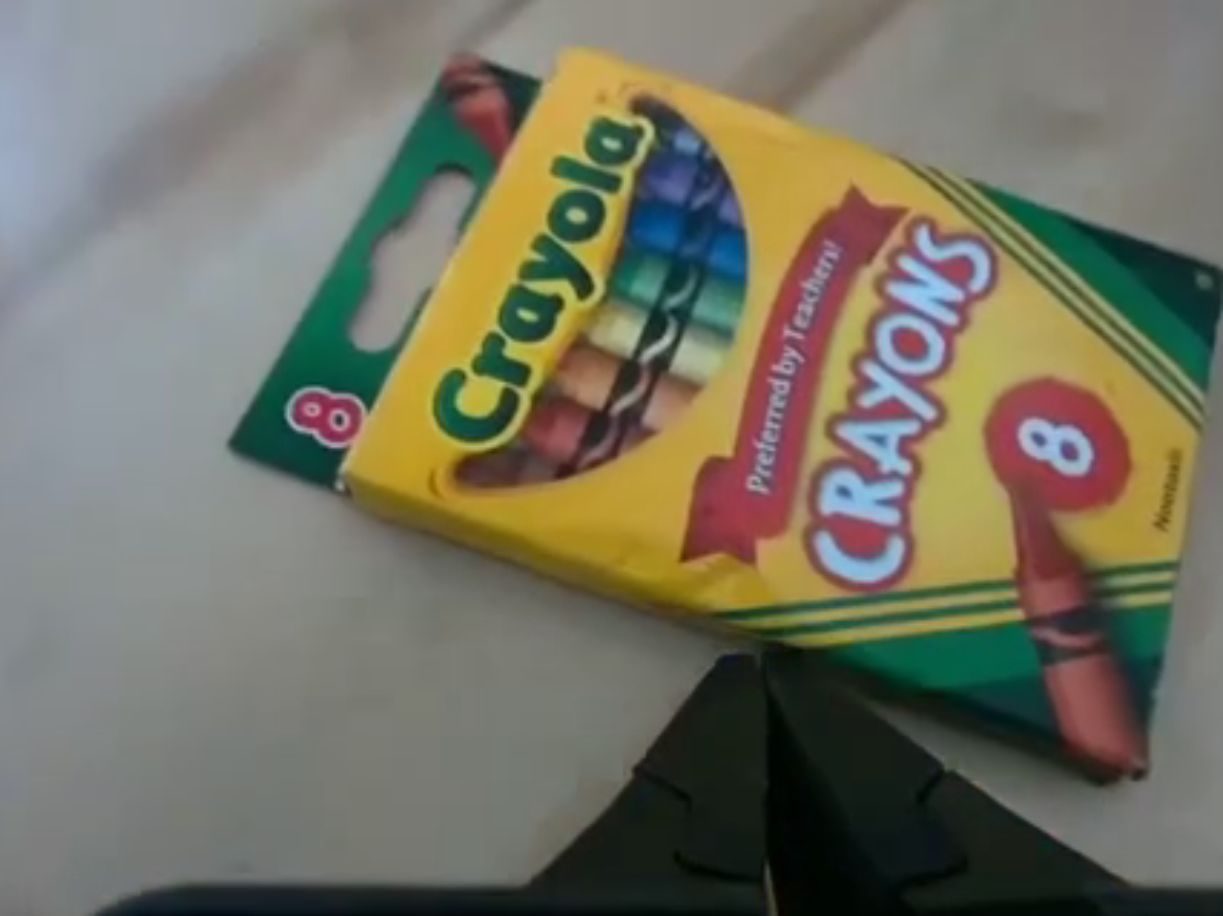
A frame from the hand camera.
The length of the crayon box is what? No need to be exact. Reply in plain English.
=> My estimate is 0.11m.
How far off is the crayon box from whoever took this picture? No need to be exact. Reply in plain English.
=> 0.11m, roughly.
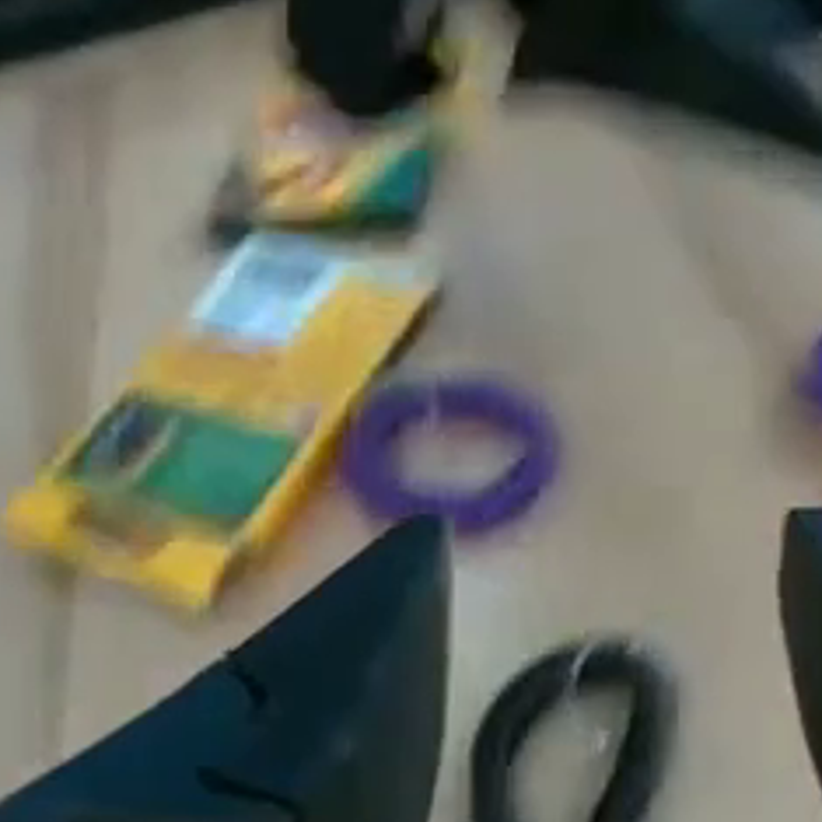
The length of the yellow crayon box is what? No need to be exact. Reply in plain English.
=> My estimate is 0.12m.
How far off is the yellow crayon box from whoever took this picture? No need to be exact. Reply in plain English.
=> 0.29m, roughly.
